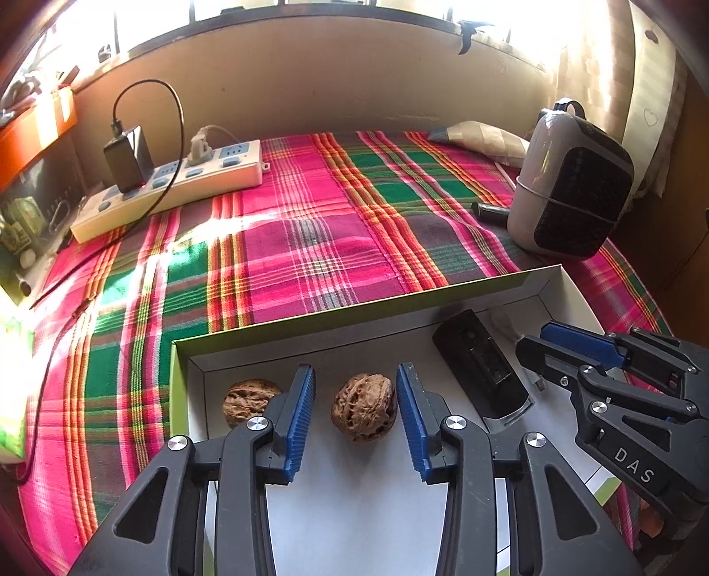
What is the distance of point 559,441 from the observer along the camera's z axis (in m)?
0.12

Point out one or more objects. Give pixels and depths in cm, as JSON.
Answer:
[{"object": "walnut", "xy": [364, 413], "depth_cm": 10.5}, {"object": "white box", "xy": [568, 286], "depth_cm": 14.6}]

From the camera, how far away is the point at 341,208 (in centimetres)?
22.7

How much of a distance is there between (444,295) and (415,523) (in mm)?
117

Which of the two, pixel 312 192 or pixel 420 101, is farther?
pixel 420 101

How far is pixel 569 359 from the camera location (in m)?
0.10

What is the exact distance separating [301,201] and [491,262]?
171mm

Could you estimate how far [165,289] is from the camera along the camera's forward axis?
0.17 m

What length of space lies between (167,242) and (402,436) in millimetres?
234

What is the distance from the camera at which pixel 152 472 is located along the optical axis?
4.9 cm

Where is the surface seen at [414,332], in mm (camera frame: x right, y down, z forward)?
(35, 18, 153)

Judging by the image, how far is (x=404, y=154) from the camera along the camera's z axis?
0.31 m

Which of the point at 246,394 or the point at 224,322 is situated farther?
the point at 224,322

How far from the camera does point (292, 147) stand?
307 mm

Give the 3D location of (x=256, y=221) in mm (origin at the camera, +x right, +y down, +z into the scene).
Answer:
(-81, -66, 209)

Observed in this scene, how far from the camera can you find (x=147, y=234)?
20.4 centimetres

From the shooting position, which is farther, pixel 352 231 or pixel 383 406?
pixel 352 231

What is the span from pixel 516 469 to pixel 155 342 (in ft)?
0.64
